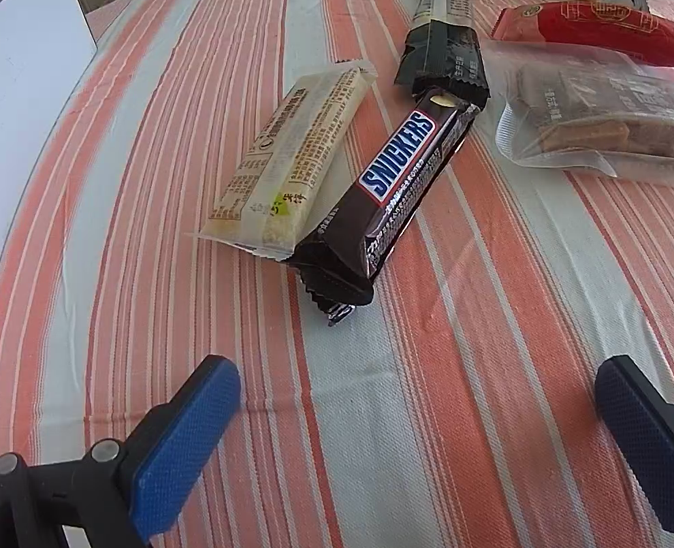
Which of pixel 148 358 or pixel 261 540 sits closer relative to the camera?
pixel 261 540

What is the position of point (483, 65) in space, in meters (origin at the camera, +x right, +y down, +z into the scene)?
(0.072, -0.107, 0.186)

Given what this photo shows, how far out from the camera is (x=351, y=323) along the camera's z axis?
0.124m

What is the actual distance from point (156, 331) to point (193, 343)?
0.016 meters

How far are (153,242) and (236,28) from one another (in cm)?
18.4

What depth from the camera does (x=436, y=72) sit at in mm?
167

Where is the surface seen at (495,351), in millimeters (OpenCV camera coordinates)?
(44, 23, 112)

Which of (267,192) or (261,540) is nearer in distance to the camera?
(261,540)

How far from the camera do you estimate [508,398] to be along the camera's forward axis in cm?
10.4

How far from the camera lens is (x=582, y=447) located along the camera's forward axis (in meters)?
0.092

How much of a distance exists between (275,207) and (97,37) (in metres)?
0.363

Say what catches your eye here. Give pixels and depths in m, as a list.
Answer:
- orange-striped tablecloth (478, 453): 0.098 m
- red pack (607, 34): 0.157 m
- pale cereal bar (294, 160): 0.139 m
- black pack (444, 37): 0.179 m

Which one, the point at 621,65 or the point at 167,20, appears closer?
the point at 621,65

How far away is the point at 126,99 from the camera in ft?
0.740

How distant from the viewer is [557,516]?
8.4 centimetres

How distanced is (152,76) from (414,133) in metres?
0.195

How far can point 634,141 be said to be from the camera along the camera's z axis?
0.400 feet

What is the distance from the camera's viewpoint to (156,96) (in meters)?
0.219
